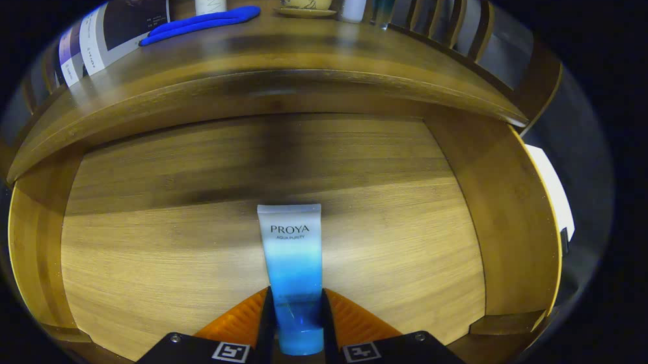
**Give the depth of the blue-and-white cosmetic tube @ (291, 252) relative to the camera. Reply in plain English.**
That's 12.5 centimeters.

**What's the distance from my viewpoint to the spot at (336, 338)? Reply in plain English.**
7.2 centimeters or so.

**From where this photo was taken, how far away is the spot at (321, 296)? Reply in plain English.**
I'd estimate 12.7 centimeters.

